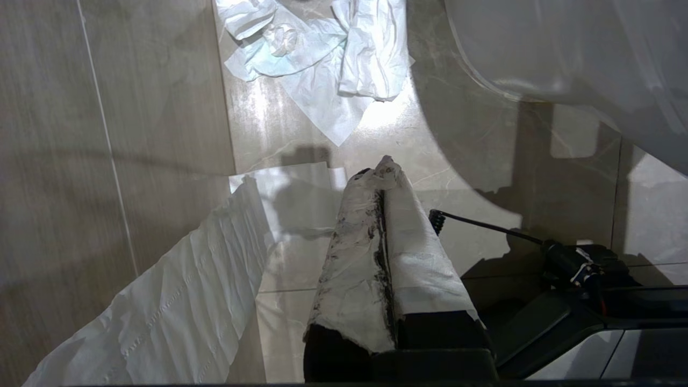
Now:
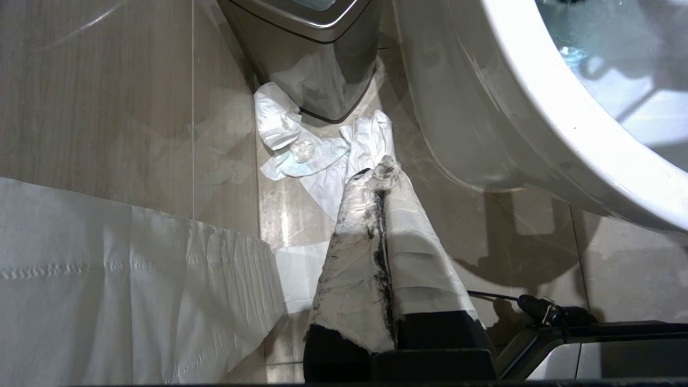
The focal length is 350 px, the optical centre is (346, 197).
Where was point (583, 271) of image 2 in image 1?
[618, 200]
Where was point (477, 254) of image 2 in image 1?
[498, 180]
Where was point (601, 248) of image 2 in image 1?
[646, 174]
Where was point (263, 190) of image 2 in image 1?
[231, 93]
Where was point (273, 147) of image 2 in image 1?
[238, 35]
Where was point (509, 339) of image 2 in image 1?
[517, 270]
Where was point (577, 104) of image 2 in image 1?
out of view
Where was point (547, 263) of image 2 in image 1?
[578, 191]
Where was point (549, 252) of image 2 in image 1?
[583, 178]
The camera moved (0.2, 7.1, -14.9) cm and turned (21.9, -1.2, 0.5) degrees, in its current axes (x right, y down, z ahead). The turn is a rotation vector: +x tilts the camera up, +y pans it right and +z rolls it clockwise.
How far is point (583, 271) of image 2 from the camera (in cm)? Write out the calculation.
In image 1: (618, 200)
Lens distortion: small
With the camera's turn undone = (618, 200) rotated by (-21.9, 1.2, -0.5) degrees = (653, 340)
Parallax in x = 653 - 583 = 70 px
Pixels from centre = 653 - 346 = 307 px
Depth = (focal length · move right - pixels from centre · move ahead) / parallax = (350 · 0.2 - 307 · (-14.9)) / 70 = (70 - (-4574.3)) / 70 = 4644.3 / 70 = 66.3 cm
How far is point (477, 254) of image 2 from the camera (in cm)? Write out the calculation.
In image 1: (498, 180)
Lens distortion: small
With the camera's turn undone = (498, 180) rotated by (-21.9, 1.2, -0.5) degrees = (516, 317)
Parallax in y = 317 - 254 = 63 px
Pixels from centre = 317 - 197 = 120 px
Depth = (focal length · move down - pixels from centre · move ahead) / parallax = (350 · 7.1 - 120 · (-14.9)) / 63 = (2485 - (-1788)) / 63 = 4273 / 63 = 67.8 cm
